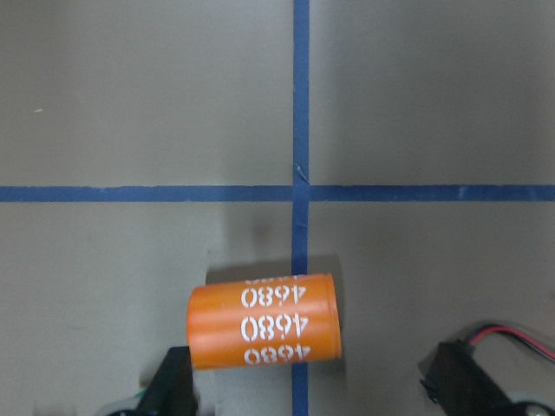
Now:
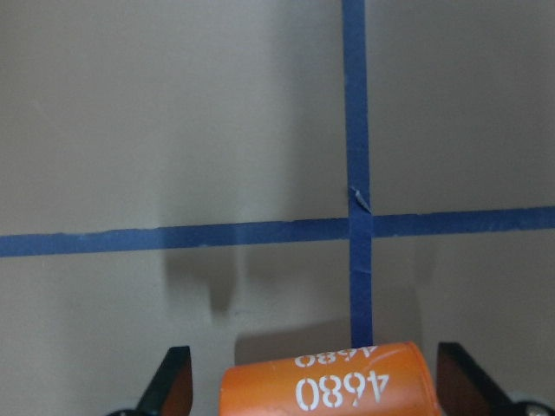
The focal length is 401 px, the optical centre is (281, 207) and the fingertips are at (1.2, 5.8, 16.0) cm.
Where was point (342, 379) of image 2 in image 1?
[274, 289]
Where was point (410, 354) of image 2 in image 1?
[325, 279]
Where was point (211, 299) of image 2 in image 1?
[191, 240]
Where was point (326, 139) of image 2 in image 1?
[279, 128]
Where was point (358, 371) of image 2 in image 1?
[286, 286]
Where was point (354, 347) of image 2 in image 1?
[288, 275]
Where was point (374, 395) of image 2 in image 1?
[294, 299]
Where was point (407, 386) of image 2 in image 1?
[319, 298]
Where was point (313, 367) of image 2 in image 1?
[257, 284]
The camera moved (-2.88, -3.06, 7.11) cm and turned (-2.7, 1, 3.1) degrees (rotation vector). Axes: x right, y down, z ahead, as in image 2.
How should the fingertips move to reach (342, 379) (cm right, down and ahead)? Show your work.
Match in image 1: (274, 289)
Lens distortion: small
With the camera's turn undone = (274, 289) rotated by (2.7, -1, -3.1) degrees = (271, 270)
Shift in y = 270 - 379 = -109 px
Pixels from centre = 270 - 207 = 63 px
Depth = (focal length * move down - pixels from centre * move ahead) / shift = (401 * (-3.06) - 63 * 7.11) / (-109) = (-1227.06 - 447.93) / (-109) = -1674.99 / (-109) = 15.4 cm
Right of the camera = (x - centre x) * depth / focal length = (342 - 281) * 15.4 / 401 = 2.3 cm
Down from the camera = (y - centre y) * depth / focal length = (379 - 207) * 15.4 / 401 = 6.6 cm
From the fingertips = (right, down, depth) - fingertips = (2.3, 6.6, 15.4) - (1.2, 5.8, 16.0) = (1.1, 0.8, -0.6) cm
Would the fingertips close on that exact spot? yes
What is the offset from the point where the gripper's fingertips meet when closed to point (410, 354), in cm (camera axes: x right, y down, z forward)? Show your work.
Match in image 1: (325, 279)
Lens distortion: small
With the camera's turn undone = (325, 279) rotated by (2.7, -1, -3.1) degrees = (321, 257)
Shift in y = 257 - 354 = -97 px
Pixels from centre = 257 - 207 = 50 px
Depth = (focal length * move down - pixels from centre * move ahead) / shift = (401 * (-3.06) - 50 * 7.11) / (-97) = (-1227.06 - 355.5) / (-97) = -1582.56 / (-97) = 16.3 cm
Right of the camera = (x - centre x) * depth / focal length = (410 - 281) * 16.3 / 401 = 5.2 cm
Down from the camera = (y - centre y) * depth / focal length = (354 - 207) * 16.3 / 401 = 6.0 cm
From the fingertips = (right, down, depth) - fingertips = (5.2, 6.0, 16.3) - (1.2, 5.8, 16.0) = (4.0, 0.2, 0.3) cm
Would the fingertips close on that exact spot? maybe
